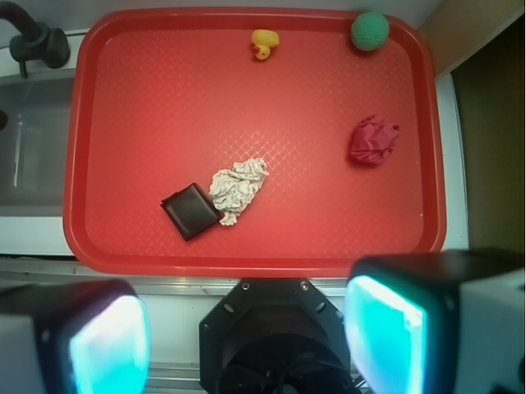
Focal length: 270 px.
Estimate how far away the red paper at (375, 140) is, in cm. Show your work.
Real size ≈ 4.1 cm
Endpoints: (354, 132), (393, 147)
Apparent size = √((393 − 354)² + (147 − 132)²) = 42 px
Distance = focal length × real size / apparent size = 270 × 4.1 / 42 = 26.4 cm
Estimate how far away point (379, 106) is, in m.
0.30
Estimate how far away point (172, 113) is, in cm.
29.7
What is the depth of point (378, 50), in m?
0.31
